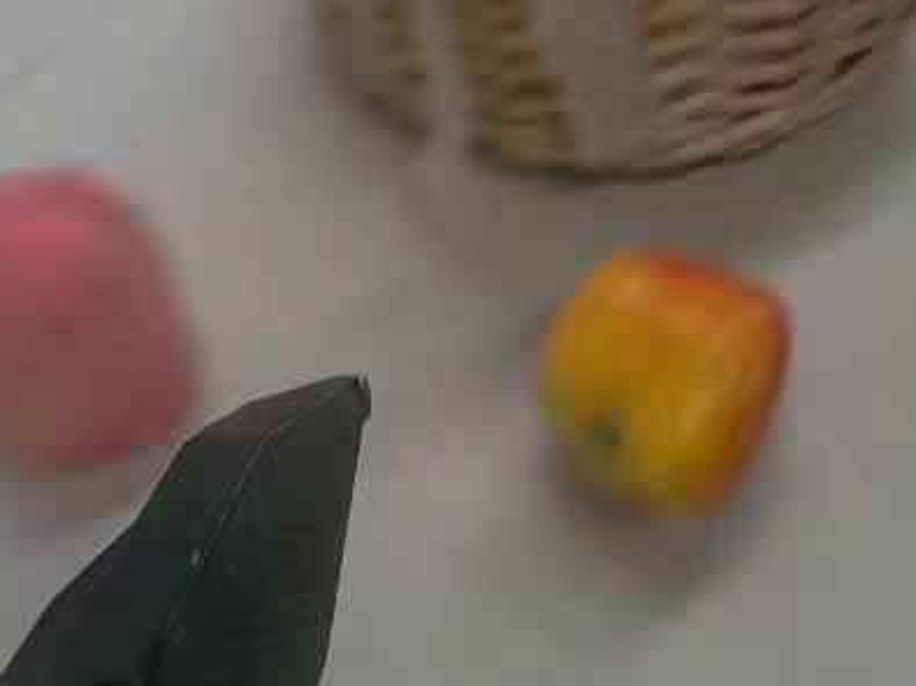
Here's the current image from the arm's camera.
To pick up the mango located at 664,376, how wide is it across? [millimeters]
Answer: ~48 mm
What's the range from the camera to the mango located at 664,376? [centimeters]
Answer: ~17.5 cm
